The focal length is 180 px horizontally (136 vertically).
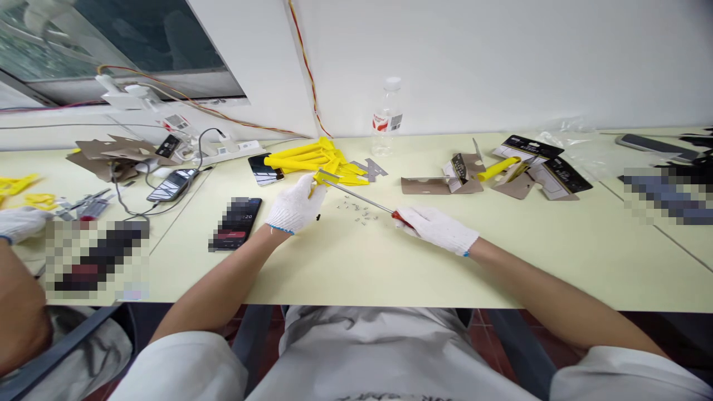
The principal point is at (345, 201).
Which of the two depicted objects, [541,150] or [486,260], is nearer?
[486,260]

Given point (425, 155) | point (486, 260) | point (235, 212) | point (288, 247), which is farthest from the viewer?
point (425, 155)

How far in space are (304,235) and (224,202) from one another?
0.244 metres

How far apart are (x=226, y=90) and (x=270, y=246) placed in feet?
2.275

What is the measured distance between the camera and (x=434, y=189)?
1.438ft

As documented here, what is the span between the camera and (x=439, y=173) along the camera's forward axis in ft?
1.578

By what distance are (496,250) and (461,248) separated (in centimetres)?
4.6

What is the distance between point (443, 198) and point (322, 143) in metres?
0.387

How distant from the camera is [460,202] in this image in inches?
15.86

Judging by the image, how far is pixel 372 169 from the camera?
496mm

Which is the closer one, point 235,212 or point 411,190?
point 235,212

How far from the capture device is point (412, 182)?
0.462 meters

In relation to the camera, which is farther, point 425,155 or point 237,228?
point 425,155

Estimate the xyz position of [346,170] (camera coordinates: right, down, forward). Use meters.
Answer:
(0.003, -0.113, 0.489)

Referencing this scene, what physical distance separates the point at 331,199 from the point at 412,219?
8.17 inches

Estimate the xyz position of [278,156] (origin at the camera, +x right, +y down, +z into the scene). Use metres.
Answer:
(-0.185, -0.164, 0.488)

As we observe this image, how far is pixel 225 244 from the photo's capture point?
14.31 inches

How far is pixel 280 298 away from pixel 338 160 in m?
0.433

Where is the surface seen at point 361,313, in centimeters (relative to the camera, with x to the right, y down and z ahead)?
(3.1, 29.0, 34.7)

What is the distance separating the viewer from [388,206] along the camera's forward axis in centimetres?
40.6

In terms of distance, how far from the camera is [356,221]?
1.280ft

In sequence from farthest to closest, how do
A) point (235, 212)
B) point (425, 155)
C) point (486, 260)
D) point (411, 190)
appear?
point (425, 155) → point (411, 190) → point (235, 212) → point (486, 260)

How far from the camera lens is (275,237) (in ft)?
0.931
